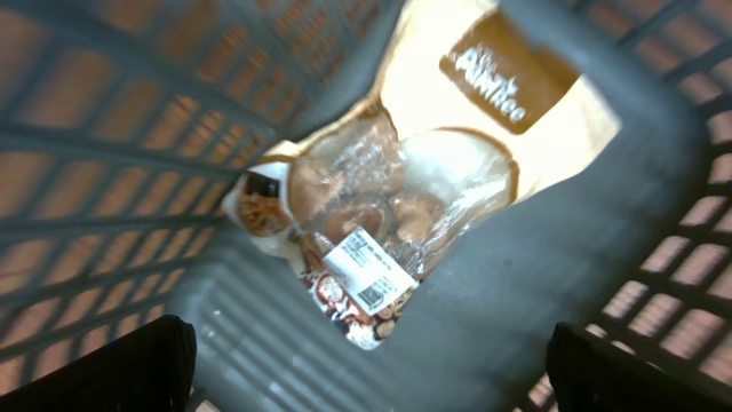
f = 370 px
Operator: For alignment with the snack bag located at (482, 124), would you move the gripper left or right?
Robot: right
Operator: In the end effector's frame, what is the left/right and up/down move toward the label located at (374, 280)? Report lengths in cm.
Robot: right 0.5 centimetres; down 6.9 centimetres
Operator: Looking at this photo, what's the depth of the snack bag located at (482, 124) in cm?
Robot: around 22.8 centimetres
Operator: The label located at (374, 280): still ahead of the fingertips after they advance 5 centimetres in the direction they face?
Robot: yes
